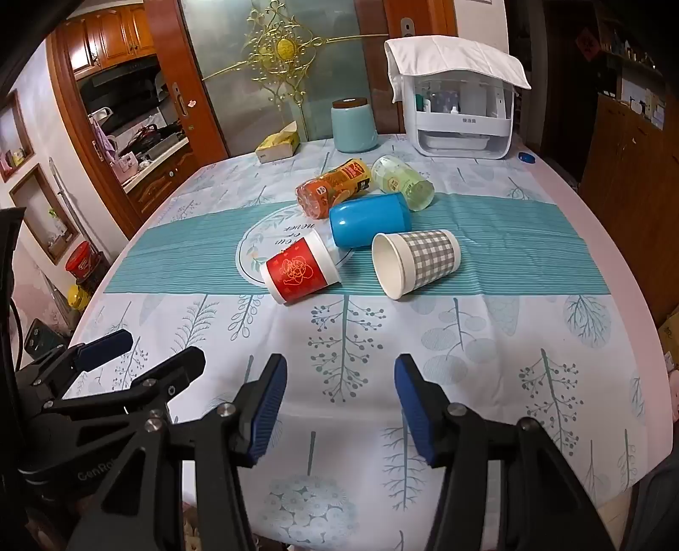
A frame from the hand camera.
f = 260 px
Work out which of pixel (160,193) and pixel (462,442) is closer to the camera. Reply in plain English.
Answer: Pixel (160,193) and pixel (462,442) differ in depth, and the closer of them is pixel (462,442).
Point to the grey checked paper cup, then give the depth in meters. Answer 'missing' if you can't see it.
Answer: (418,261), 0.249 meters
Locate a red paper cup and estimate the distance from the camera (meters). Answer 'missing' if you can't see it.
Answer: (301,267), 0.272 meters
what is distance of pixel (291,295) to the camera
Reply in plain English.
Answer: From the viewpoint of this photo, pixel (291,295) is 0.284 meters away.
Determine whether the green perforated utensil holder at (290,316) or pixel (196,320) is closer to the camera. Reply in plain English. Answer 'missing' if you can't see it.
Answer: missing
